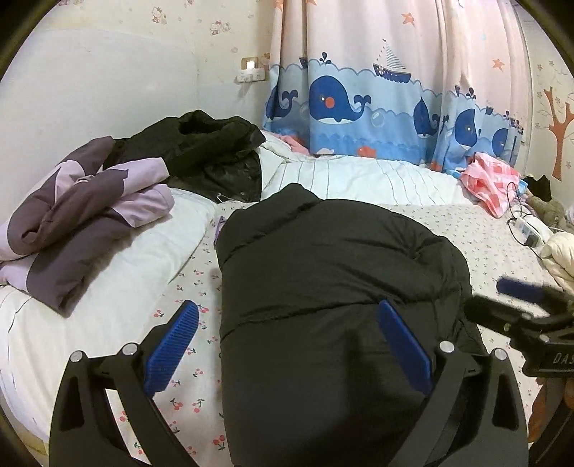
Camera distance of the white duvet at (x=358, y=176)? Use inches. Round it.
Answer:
30 in
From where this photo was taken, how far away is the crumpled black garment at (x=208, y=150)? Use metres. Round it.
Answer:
0.53 m
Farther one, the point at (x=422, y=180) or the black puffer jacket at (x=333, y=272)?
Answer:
The point at (x=422, y=180)
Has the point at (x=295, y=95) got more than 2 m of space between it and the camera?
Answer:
No
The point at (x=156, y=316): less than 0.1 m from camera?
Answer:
No
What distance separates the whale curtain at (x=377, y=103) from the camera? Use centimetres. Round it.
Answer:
82 cm
